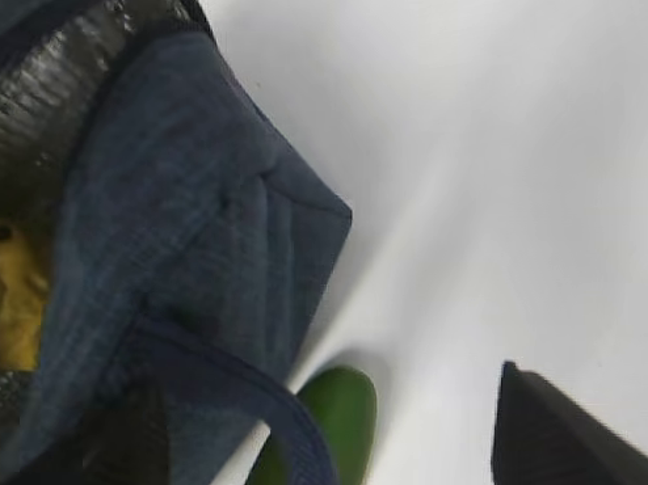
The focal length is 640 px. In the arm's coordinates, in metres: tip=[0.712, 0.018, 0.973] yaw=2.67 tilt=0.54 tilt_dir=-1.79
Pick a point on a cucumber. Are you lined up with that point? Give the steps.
Cucumber: at (339, 396)
Where the gripper would land: (380, 371)
Offset right in the picture: about -0.015 m
Offset up in the picture: about -0.008 m
Picture right, in the arm's axes = (cos(yaw), sin(yaw)) = (cos(2.67), sin(2.67)) = (-0.891, 0.454)
Picture up, in the arm's axes = (-sin(yaw), cos(yaw)) = (-0.454, -0.891)
Move = offset right * picture right + offset up * picture up = -0.015 * (-0.891, 0.454) + (-0.008) * (-0.454, -0.891) = (0.017, 0.000) m
New position = tip + move = (0.712, 0.018) + (0.017, 0.000) = (0.729, 0.018) m
Length of the move = sqrt(0.017^2 + 0.000^2) = 0.017 m
Lined up (within 0.02 m)? 0.017 < 0.02, so yes
